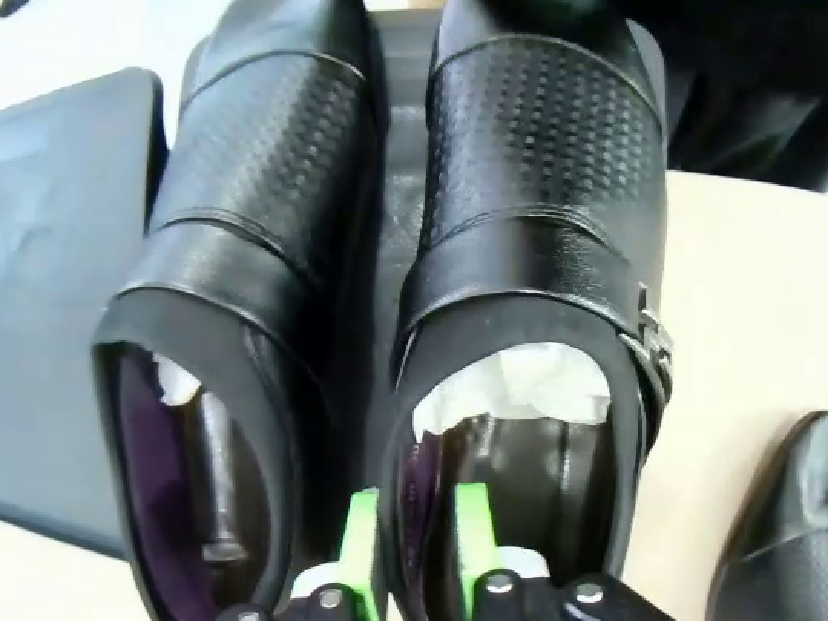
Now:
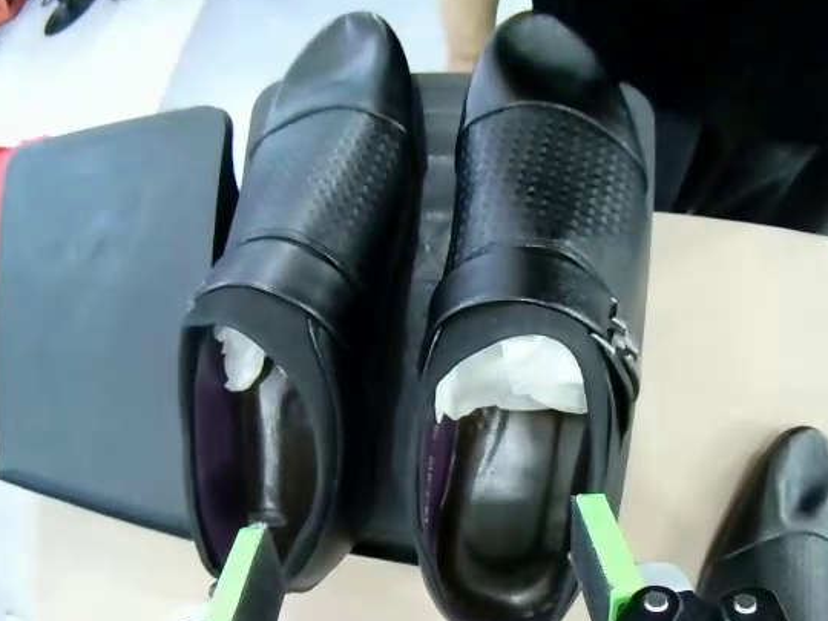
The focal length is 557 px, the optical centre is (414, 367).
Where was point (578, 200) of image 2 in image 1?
[590, 154]
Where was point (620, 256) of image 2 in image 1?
[643, 225]
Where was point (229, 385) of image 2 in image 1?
[165, 399]
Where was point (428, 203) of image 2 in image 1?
[394, 164]
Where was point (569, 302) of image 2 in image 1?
[589, 293]
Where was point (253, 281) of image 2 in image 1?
[171, 280]
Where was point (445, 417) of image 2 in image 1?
[426, 434]
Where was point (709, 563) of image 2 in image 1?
[723, 566]
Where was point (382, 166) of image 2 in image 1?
[334, 120]
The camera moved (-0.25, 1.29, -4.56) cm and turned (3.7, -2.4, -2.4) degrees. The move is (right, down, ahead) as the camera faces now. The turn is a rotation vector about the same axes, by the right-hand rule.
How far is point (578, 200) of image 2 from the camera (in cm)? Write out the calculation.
Match in image 1: (590, 154)
Lens distortion: too large to triangulate
Estimated depth ≈ 19.0 cm
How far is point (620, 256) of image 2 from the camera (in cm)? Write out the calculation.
Match in image 1: (643, 225)
Lens distortion: too large to triangulate
Estimated depth ≈ 19.0 cm
